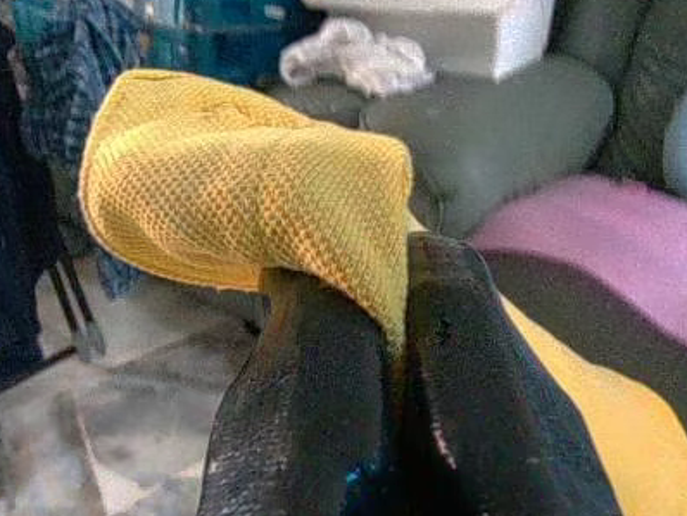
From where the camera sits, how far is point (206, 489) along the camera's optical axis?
0.205 ft

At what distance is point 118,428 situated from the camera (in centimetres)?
116.1

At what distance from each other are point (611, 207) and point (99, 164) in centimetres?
101.5

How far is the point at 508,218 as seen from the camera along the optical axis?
96.9cm

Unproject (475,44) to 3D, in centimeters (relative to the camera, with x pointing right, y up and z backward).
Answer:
(20.1, 32.6, -104.9)

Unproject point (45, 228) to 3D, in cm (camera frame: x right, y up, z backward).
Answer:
(-36.0, 3.5, -83.1)

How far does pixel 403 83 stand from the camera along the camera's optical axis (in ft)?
3.292

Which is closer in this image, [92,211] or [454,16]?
[92,211]

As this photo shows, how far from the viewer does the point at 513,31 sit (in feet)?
3.548

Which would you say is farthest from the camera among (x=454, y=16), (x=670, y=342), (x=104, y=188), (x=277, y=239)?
(x=454, y=16)

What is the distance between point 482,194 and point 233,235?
90.8cm

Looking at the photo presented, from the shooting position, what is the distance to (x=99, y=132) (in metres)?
0.101

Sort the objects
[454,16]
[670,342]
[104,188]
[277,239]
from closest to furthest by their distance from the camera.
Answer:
[277,239]
[104,188]
[670,342]
[454,16]

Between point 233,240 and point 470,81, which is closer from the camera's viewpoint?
point 233,240

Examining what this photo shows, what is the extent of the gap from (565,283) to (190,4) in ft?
2.469

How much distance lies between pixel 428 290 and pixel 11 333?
0.820m

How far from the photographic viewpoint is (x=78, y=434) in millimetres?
1146

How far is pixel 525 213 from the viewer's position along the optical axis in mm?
981

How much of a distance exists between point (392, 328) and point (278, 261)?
16mm

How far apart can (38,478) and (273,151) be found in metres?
1.140

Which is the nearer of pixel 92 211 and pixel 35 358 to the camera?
pixel 92 211

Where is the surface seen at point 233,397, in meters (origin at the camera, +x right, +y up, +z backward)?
(-0.010, -0.013, -0.066)

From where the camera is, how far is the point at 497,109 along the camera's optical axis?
101.3cm
